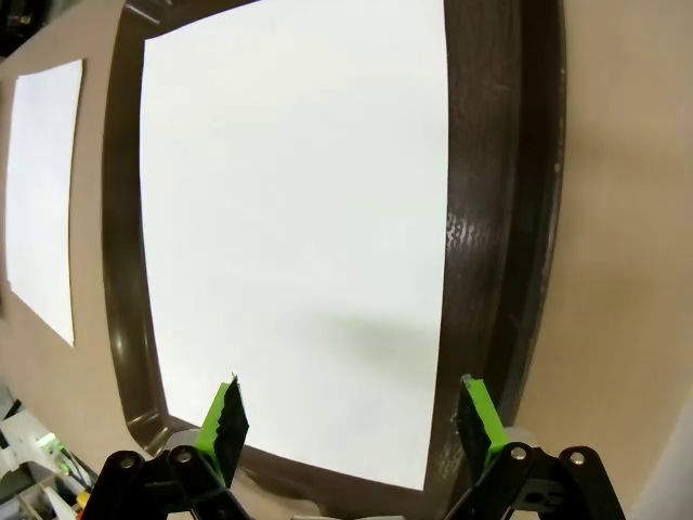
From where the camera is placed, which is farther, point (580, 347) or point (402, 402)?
point (402, 402)

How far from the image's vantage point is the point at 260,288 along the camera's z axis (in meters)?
0.23

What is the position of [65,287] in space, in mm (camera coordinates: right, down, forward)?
(-302, 17, 340)

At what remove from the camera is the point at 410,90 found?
17.6 centimetres

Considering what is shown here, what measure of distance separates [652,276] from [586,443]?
9.6 centimetres

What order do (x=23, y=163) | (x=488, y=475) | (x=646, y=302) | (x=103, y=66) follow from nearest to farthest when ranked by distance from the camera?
(x=488, y=475)
(x=646, y=302)
(x=103, y=66)
(x=23, y=163)

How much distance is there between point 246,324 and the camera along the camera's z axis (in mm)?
240

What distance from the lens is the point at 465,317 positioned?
0.19 m

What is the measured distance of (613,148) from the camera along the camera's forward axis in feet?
0.48

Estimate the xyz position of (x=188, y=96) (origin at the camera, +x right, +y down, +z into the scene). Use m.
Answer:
(-0.106, -0.115, 0.226)

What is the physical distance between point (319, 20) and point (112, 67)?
0.16 m

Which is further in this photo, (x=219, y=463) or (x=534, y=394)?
(x=534, y=394)

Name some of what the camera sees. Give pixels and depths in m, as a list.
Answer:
- white sheet (292, 195): 0.211 m

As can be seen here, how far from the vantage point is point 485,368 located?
0.613ft

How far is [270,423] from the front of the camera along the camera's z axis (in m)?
0.25

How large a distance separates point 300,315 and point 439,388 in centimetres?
8.8

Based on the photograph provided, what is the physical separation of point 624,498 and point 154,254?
0.36m

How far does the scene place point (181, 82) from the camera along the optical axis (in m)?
0.23
